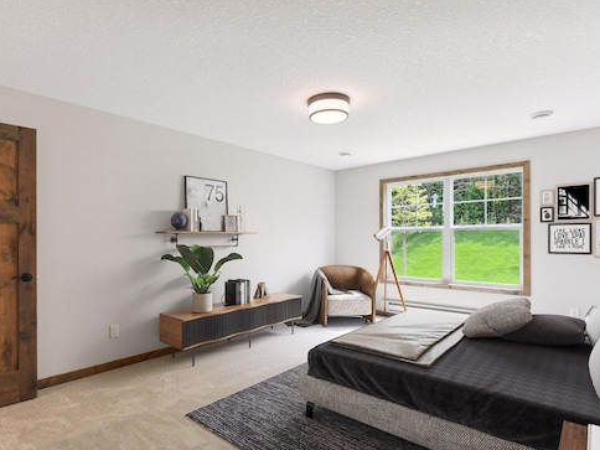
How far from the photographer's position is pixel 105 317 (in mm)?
3381

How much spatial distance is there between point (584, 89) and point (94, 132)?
4297mm

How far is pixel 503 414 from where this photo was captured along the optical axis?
5.96ft

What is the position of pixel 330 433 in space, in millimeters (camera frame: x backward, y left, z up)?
(-2329, -194, -1359)

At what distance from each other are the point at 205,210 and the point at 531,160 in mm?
4014

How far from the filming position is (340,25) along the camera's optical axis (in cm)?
219

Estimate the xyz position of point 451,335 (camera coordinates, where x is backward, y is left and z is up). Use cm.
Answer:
(-294, -120, -88)

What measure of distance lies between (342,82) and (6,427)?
3474 millimetres

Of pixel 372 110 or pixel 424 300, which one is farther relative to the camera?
pixel 424 300

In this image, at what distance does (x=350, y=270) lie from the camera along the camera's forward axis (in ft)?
19.3

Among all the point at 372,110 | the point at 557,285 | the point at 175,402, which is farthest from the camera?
the point at 557,285

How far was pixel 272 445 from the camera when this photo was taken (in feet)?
7.12

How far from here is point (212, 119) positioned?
3757 mm

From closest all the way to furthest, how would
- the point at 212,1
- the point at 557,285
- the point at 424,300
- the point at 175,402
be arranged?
the point at 212,1, the point at 175,402, the point at 557,285, the point at 424,300

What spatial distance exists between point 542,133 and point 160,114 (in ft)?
14.1

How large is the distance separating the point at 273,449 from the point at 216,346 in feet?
7.29

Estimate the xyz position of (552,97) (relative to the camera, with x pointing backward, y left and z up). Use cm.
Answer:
(-335, -218, 110)

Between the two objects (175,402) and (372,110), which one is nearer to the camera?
(175,402)

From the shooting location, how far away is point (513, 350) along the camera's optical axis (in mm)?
2638

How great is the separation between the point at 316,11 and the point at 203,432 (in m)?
2.65

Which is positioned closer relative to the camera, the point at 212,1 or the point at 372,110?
the point at 212,1

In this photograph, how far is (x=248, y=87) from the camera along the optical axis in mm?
2997

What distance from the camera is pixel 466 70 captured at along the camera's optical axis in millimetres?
2792
